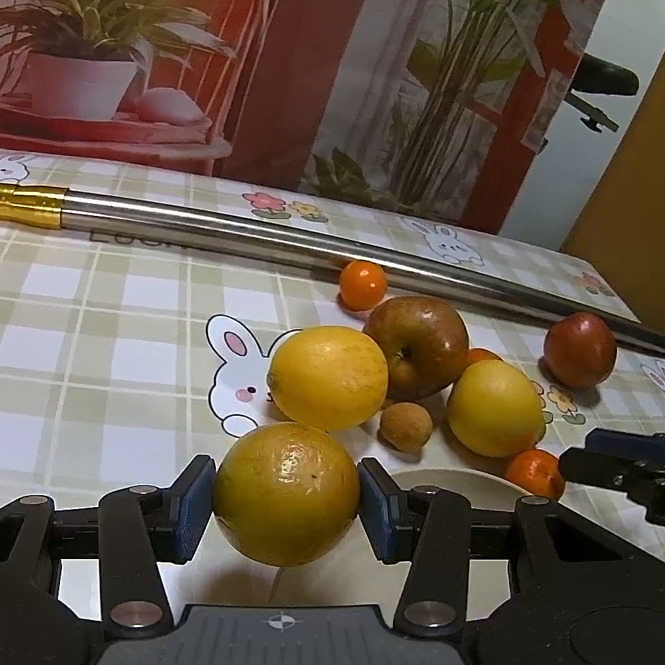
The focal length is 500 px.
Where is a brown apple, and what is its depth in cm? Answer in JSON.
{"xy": [423, 336], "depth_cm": 27.0}
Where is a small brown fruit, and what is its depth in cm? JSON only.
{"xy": [404, 424], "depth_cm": 26.1}
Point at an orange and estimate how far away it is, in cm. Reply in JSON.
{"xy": [534, 469], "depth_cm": 25.0}
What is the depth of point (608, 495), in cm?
29.1
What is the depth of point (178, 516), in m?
0.104
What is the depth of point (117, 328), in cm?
27.8
